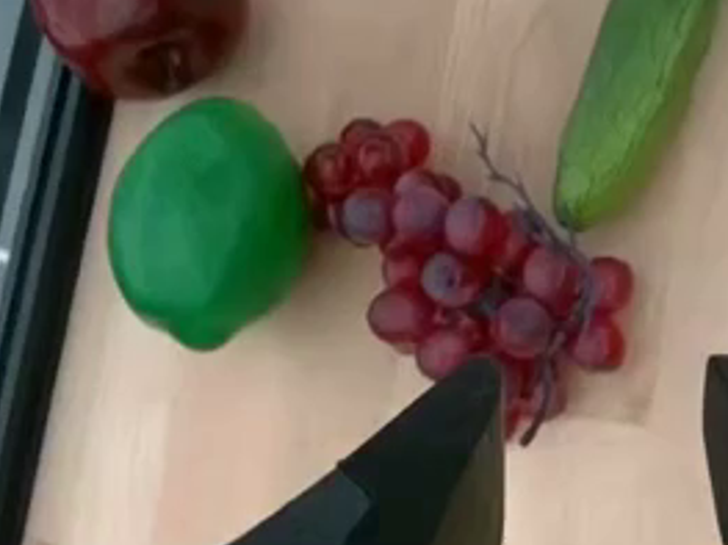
**Question:** Depth estimate for the surface at (704, 189), please. Report lengths in inches. Tell me briefly.
**Answer:** Somewhere near 10.9 inches.

**Question:** Which is the more faraway one, the surface at (516, 136) or the surface at (34, 200)? Tell me briefly.
**Answer:** Looks like the surface at (34, 200).

**Question:** Can you tell how far the surface at (352, 4) is from the camera (inches)? Tell me briefly.
**Answer:** 14.2 inches, roughly.

